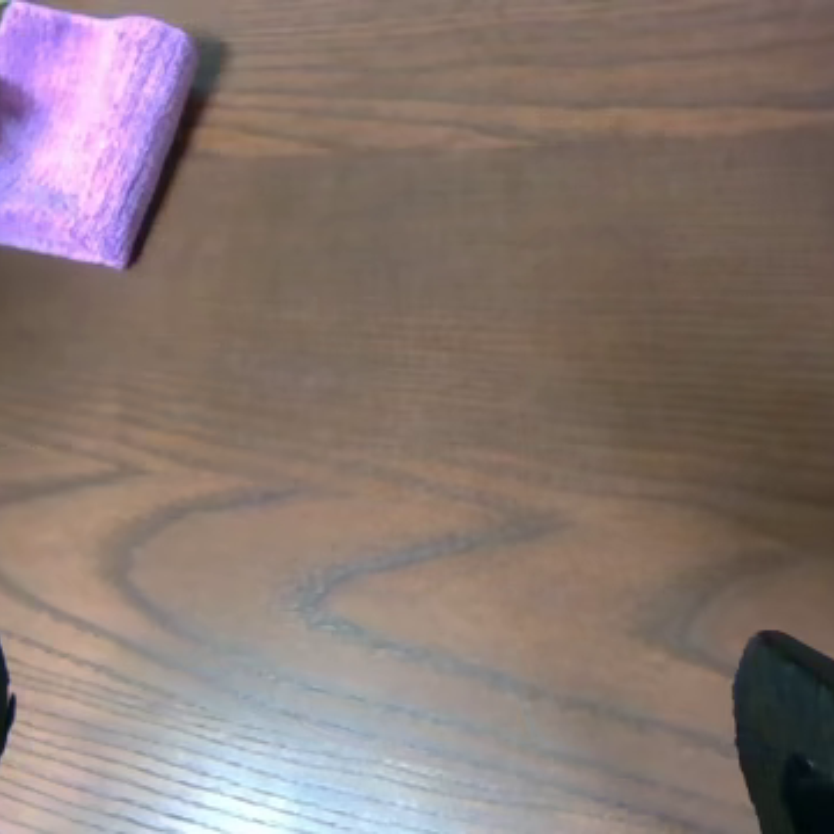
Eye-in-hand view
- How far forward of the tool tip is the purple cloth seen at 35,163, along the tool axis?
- About 37.0 centimeters, forward only.
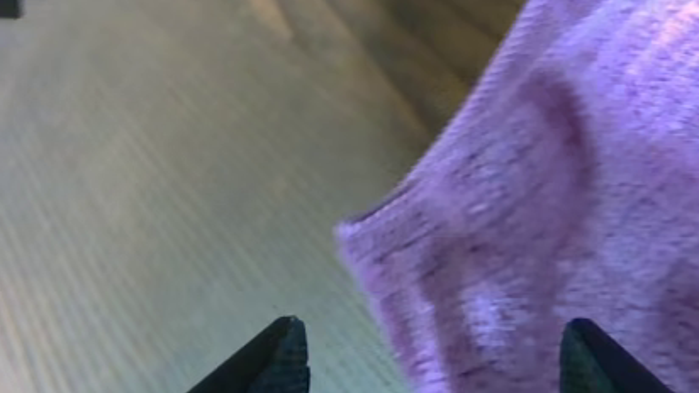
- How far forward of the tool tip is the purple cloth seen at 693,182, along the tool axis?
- About 2.8 centimeters, forward only.
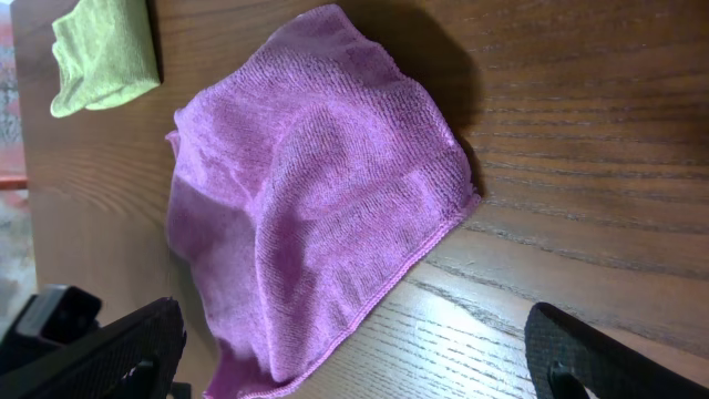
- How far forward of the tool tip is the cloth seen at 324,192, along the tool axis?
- About 11.4 centimeters, forward only.
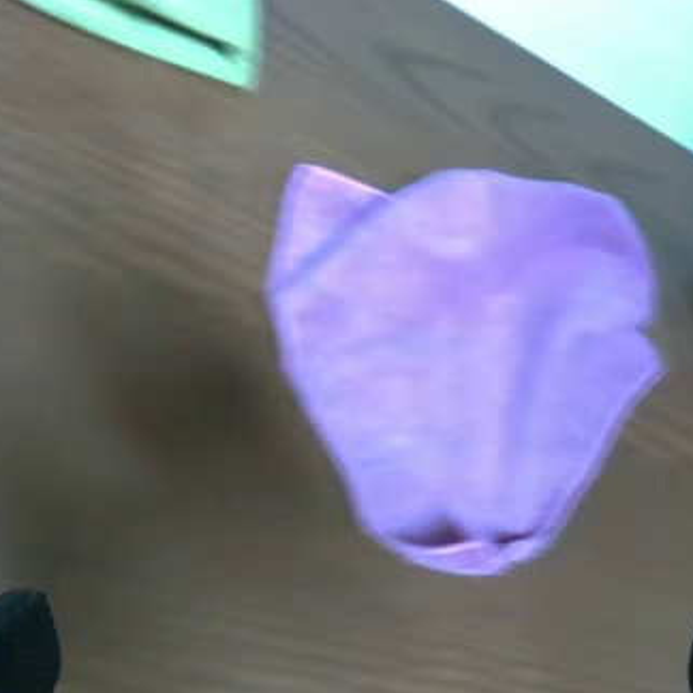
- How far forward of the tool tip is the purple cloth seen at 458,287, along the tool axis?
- About 31.7 centimeters, forward only.
